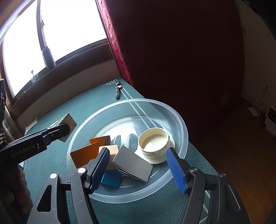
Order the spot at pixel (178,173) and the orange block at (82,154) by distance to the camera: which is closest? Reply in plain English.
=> Weighing the spot at pixel (178,173) against the orange block at (82,154) for camera distance, the nearer is the spot at pixel (178,173).
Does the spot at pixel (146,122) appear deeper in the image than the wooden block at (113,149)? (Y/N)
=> Y
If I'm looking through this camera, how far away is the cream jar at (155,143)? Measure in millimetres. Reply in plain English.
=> In this image, the depth of the cream jar at (155,143) is roughly 173 millimetres.
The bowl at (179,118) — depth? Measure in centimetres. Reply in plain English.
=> From the viewpoint of this photo, the bowl at (179,118) is 17.1 centimetres away.
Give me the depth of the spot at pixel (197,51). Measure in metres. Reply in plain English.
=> In this image, the depth of the spot at pixel (197,51) is roughly 0.435 metres.
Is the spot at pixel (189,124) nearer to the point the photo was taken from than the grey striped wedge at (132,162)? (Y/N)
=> N
